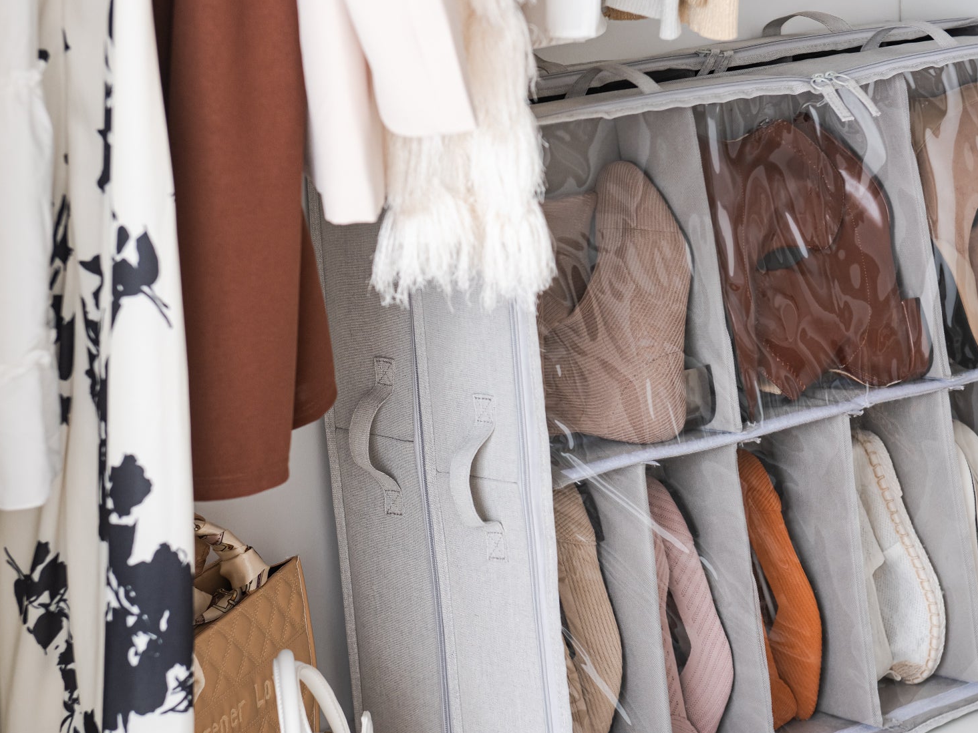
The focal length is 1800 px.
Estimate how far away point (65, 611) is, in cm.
112.9
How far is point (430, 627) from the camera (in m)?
1.420
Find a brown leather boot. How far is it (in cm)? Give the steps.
Pixel: (809, 264)
Edges: (759, 127), (866, 384)
Span in the image = sqrt((866 - 759)^2 + (384 - 127)^2) = 278 px
Real span ≈ 22.5 cm
Distance from the camera = focal length * real span / span in the image = 1800 * 22.5 / 278 = 145.7 cm
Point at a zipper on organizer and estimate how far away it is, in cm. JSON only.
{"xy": [795, 81], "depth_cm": 142.0}
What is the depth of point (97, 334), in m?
1.093
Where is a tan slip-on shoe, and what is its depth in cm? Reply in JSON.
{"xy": [585, 640], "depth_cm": 135.6}
